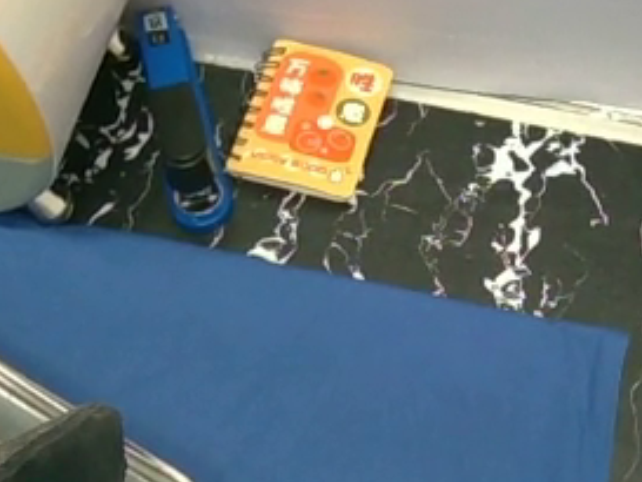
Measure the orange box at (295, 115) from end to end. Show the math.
Actual size ~ 8.2 cm
Endpoints: (248, 100), (371, 139)
Size in pixels = sqrt((371 - 248)**2 + (139 - 100)**2) = 129 px
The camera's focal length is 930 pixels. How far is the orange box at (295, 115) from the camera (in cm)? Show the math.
Distance = focal length * actual size / size in pixels = 930 * 8.2 / 129 = 59.1 cm
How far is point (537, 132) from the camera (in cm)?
59.5
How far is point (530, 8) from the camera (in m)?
0.545
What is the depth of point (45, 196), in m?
0.531
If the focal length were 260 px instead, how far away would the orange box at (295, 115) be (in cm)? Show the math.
Distance = focal length * actual size / size in pixels = 260 * 8.2 / 129 = 16.5 cm
